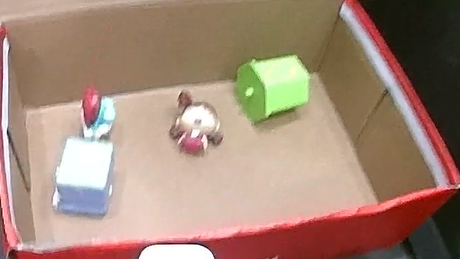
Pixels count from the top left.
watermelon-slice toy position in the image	can't see any watermelon-slice toy
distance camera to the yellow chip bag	not in this picture
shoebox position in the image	<318, 231>
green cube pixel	<273, 88>
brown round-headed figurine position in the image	<195, 129>
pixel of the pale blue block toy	<83, 180>
